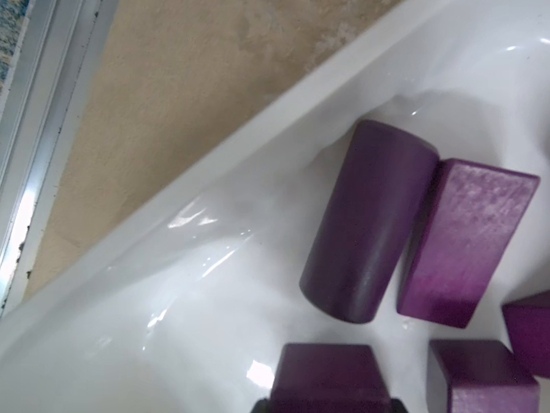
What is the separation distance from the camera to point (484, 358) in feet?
0.37

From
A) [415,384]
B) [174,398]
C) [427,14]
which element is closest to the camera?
[427,14]

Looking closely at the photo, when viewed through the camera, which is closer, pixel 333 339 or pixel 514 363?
pixel 514 363

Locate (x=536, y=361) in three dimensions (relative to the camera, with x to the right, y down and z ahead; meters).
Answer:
(0.100, 0.056, 0.114)

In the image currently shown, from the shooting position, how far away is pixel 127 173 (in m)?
0.15

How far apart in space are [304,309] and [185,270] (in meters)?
0.05

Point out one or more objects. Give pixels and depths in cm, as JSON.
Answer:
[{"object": "purple cube", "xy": [325, 373], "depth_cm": 8.6}, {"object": "white storage bin", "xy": [227, 177], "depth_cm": 7.7}]

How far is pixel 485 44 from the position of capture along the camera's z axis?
11.1cm

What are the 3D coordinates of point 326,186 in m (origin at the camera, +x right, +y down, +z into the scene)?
(0.021, -0.008, 0.135)

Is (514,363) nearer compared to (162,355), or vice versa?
(514,363)

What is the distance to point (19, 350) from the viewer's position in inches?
3.76

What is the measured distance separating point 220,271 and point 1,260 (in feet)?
0.50

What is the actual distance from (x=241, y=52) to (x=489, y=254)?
11.5 centimetres

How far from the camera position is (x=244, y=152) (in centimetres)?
7.4

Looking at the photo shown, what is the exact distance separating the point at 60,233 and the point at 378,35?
6.01 inches

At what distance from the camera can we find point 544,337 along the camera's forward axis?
0.11m

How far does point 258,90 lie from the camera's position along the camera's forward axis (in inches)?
5.42

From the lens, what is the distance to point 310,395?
7.8cm
